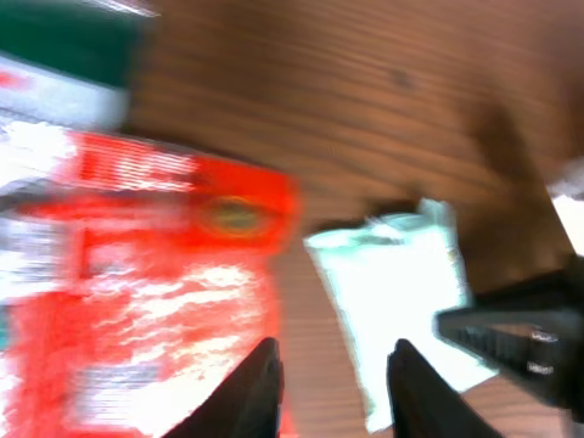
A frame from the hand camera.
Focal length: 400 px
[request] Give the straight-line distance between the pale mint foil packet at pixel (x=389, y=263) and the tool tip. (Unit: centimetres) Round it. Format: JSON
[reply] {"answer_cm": 17}
